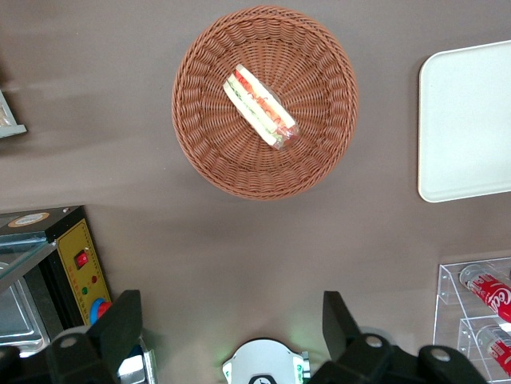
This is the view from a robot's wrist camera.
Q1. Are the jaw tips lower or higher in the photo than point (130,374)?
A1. Higher

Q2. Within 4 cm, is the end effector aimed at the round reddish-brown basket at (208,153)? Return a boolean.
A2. False

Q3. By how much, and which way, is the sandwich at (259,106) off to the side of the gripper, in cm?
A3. right by 1.7

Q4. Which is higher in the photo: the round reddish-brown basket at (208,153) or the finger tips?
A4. The round reddish-brown basket at (208,153)

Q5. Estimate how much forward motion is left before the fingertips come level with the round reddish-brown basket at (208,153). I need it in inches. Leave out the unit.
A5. 15.4

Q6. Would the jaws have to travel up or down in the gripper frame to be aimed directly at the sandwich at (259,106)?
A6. up

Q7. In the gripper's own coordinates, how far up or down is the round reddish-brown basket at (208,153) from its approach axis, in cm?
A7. up by 6.3

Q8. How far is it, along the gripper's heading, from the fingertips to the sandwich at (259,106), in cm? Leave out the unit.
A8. 30.1

